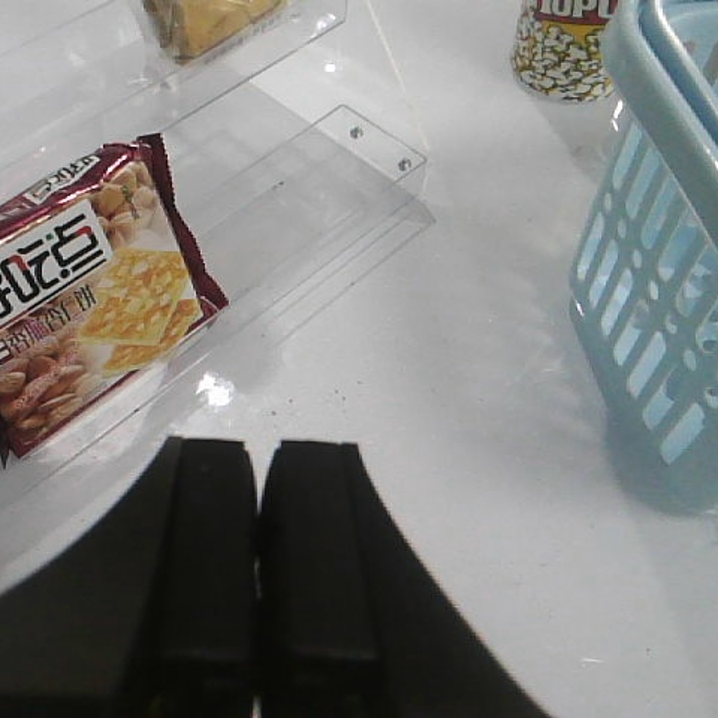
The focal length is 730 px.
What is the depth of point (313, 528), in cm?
9.1
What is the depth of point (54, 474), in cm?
39.7
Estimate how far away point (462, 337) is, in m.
0.442
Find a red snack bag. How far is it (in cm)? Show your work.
Location: (74, 284)
Edges: (9, 201), (130, 373)
Apparent span = sqrt((130 - 9)^2 + (373 - 201)^2) = 210 px
True span: about 11.1 cm
Distance = focal length * true span / apparent span = 730 * 11.1 / 210 = 38.6 cm
